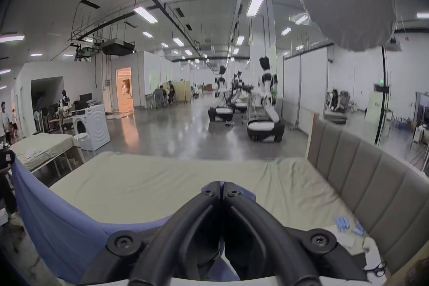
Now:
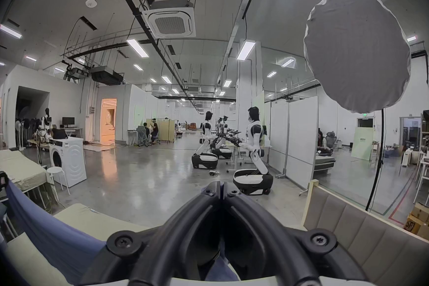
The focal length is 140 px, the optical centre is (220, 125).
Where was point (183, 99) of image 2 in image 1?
[197, 60]
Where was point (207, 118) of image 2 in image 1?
[221, 73]
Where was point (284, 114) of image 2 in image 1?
[296, 67]
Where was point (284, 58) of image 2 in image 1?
[297, 14]
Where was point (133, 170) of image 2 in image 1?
[153, 128]
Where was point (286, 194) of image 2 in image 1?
[297, 144]
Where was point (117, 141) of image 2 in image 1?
[135, 107]
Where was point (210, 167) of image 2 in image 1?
[226, 119]
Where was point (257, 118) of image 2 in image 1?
[267, 67]
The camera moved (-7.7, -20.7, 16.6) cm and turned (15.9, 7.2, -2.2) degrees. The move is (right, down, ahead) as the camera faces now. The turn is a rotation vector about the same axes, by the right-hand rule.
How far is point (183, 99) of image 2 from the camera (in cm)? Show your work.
Match in image 1: (197, 60)
Lens distortion: too large to triangulate
Estimated depth ≈ 804.1 cm
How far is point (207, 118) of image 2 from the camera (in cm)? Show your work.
Match in image 1: (221, 73)
Lens distortion: small
With the camera's turn undone = (221, 73) rotated by (-15.9, -7.2, 2.2) degrees = (205, 114)
Shift in y = 114 - 118 = -4 px, too small to triangulate
Estimated depth ≈ 385.3 cm
